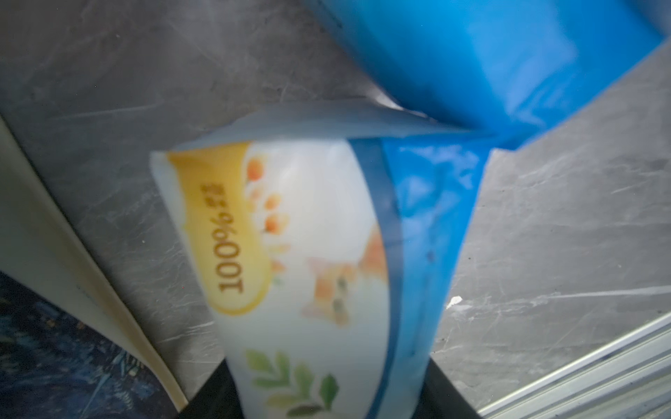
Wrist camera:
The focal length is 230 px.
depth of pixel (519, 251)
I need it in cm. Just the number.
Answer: 15.3
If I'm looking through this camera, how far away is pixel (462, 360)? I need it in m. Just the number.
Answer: 0.199
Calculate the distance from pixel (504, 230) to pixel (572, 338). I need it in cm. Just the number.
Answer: 12.1
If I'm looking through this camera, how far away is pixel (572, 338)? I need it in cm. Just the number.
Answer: 18.4
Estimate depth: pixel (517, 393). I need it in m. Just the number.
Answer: 0.216
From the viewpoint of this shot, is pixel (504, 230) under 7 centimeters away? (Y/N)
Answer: N
